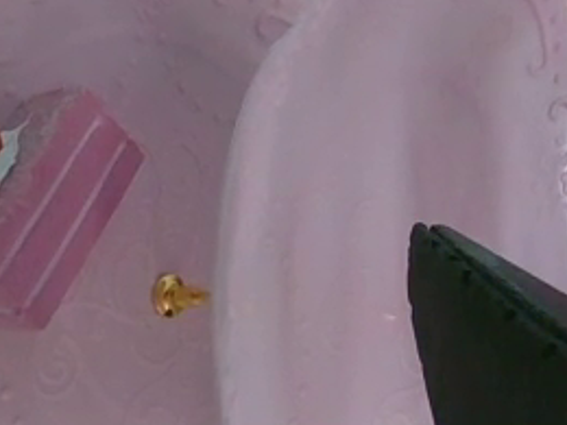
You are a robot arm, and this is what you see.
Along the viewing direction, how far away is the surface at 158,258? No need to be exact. 318 mm
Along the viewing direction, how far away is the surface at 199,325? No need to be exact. 331 mm
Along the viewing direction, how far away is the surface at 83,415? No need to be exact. 289 mm
